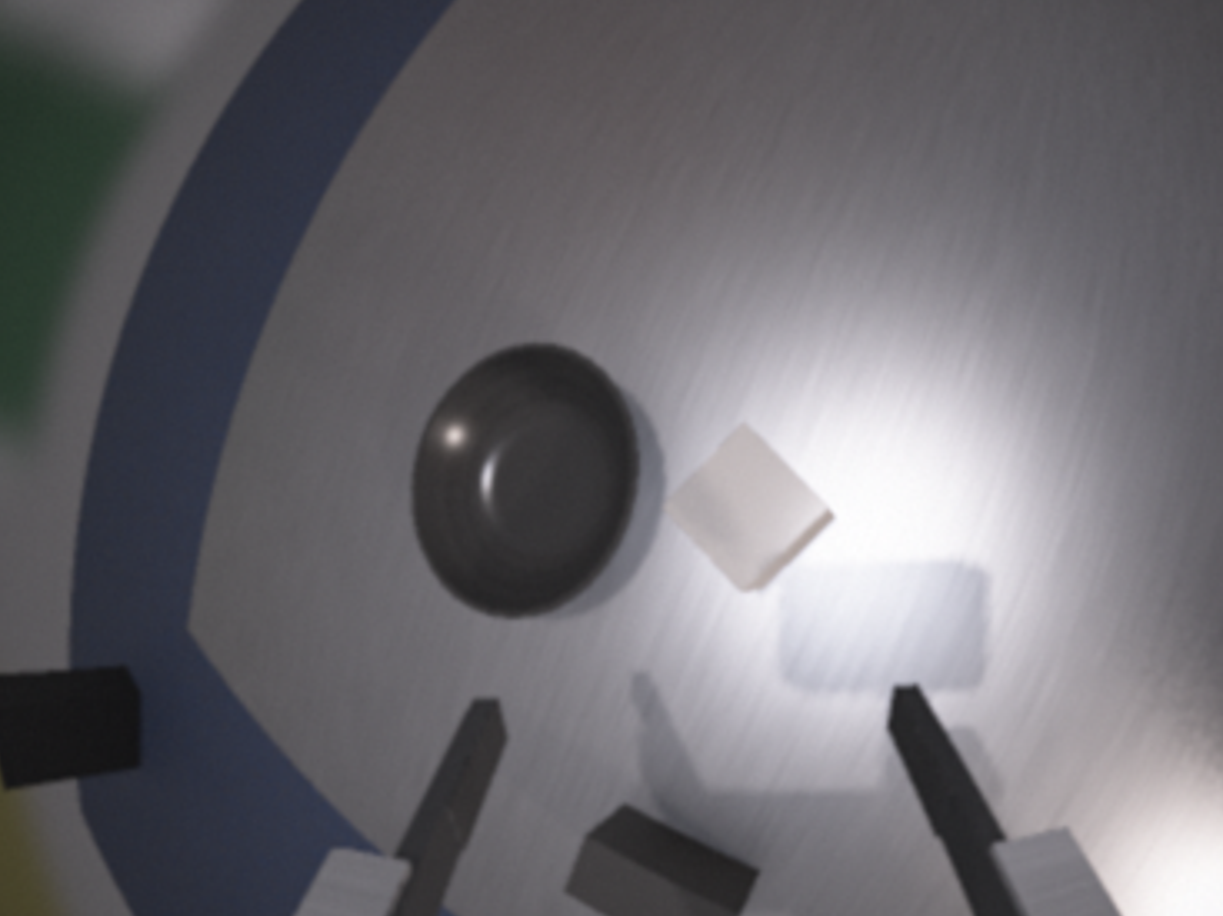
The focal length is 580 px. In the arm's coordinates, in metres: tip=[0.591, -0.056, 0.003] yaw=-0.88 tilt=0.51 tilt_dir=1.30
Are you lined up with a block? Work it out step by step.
Block: at (661, 884)
Where the gripper would land: (766, 662)
Gap right in the image ≈ -0.032 m
Gap up in the image ≈ -0.078 m
Image right, in the arm's axes = (cos(yaw), sin(yaw)) = (cos(-0.88), sin(-0.88)) = (0.637, -0.771)
Image up, in the arm's axes = (-sin(yaw), cos(yaw)) = (0.771, 0.637)
Move = gap right · image right + gap up · image up = -0.032 · (0.637, -0.771) + (-0.078) · (0.771, 0.637) = (-0.081, -0.025) m
Target = tip + move = (0.591, -0.056) + (-0.081, -0.025) = (0.510, -0.081) m
Distance to move = √((-0.081)² + (-0.025)²) = 0.085 m
Lined up (within 0.02 m)? 0.085 ≥ 0.02, so no
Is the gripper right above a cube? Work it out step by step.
Cube: at (748, 511)
Where the gripper would land: (766, 662)
Gap right in the image ≈ 0.002 m
Gap up in the image ≈ 0.051 m
Image right, in the arm's axes = (cos(yaw), sin(yaw)) = (cos(-0.88), sin(-0.88)) = (0.637, -0.771)
Image up, in the arm's axes = (-sin(yaw), cos(yaw)) = (0.771, 0.637)
Move = gap right · image right + gap up · image up = 0.002 · (0.637, -0.771) + 0.051 · (0.771, 0.637) = (0.041, 0.031) m
Target = tip + move = (0.591, -0.056) + (0.041, 0.031) = (0.632, -0.025) m
Distance to move = √(0.041² + 0.031²) = 0.051 m
Lined up (within 0.02 m)? 0.051 ≥ 0.02, so no
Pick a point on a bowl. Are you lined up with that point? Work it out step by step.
Bowl: at (524, 481)
Where the gripper would land: (766, 662)
Gap right in the image ≈ -0.100 m
Gap up in the image ≈ 0.075 m
Image right, in the arm's axes = (cos(yaw), sin(yaw)) = (cos(-0.88), sin(-0.88)) = (0.637, -0.771)
Image up, in the arm's axes = (-sin(yaw), cos(yaw)) = (0.771, 0.637)
Move = gap right · image right + gap up · image up = -0.100 · (0.637, -0.771) + 0.075 · (0.771, 0.637) = (-0.006, 0.125) m
Target = tip + move = (0.591, -0.056) + (-0.006, 0.125) = (0.585, 0.069) m
Distance to move = √((-0.006)² + 0.125²) = 0.125 m
Lined up (within 0.02 m)? 0.125 ≥ 0.02, so no
